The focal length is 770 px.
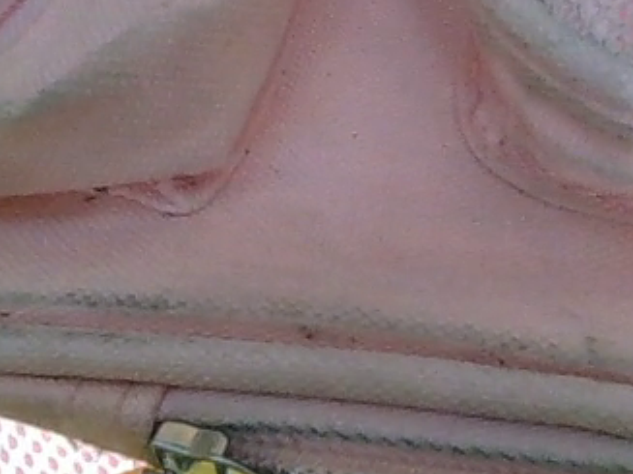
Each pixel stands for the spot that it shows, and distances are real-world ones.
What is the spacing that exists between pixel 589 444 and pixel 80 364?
0.174 feet

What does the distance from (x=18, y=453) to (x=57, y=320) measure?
1.01 inches

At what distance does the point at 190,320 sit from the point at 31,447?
0.034 m

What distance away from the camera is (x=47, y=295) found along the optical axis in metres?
0.085

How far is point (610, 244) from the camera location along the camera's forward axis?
0.262 feet

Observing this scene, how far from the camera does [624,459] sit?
7.2 cm

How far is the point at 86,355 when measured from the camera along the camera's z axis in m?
0.083

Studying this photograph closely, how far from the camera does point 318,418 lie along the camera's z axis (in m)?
0.079

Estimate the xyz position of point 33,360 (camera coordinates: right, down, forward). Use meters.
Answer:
(-0.031, 0.013, 0.084)

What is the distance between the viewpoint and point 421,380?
3.03 inches

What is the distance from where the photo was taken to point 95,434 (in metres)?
0.083

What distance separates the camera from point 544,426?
0.249 feet

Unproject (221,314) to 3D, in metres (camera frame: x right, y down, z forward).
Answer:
(-0.010, 0.008, 0.082)

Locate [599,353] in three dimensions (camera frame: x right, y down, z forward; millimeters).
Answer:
(28, 11, 74)

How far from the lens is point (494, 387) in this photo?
0.076 metres
